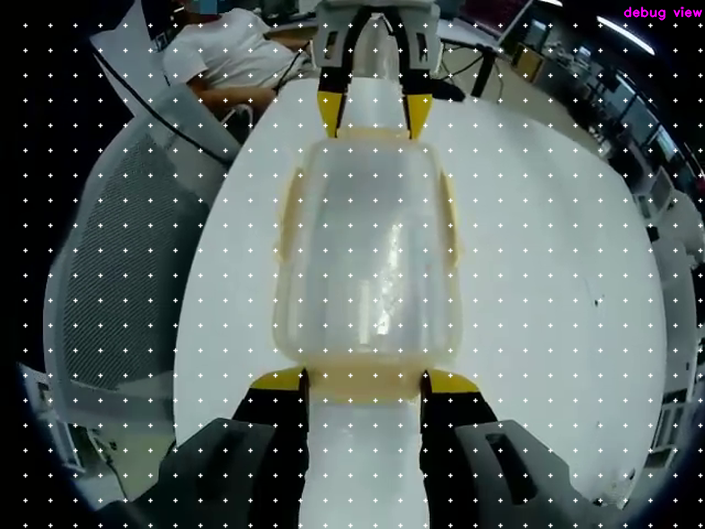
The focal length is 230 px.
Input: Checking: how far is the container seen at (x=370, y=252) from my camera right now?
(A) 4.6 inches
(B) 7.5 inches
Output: (B)
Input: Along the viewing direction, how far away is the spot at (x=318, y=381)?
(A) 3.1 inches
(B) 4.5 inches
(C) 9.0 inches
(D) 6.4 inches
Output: (B)
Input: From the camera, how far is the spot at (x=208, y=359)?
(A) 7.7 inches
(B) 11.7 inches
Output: (A)
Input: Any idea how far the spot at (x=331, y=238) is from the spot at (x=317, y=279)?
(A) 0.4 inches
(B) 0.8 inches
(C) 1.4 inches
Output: (C)
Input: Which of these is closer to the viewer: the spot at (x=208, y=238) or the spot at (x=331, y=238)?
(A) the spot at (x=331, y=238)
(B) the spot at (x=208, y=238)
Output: (A)
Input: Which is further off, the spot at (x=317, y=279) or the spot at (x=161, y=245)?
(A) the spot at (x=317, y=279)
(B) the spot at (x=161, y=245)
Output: (B)
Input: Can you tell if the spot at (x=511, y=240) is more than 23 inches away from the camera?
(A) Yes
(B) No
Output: (B)
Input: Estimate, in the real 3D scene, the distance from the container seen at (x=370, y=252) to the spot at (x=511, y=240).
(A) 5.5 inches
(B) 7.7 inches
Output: (B)
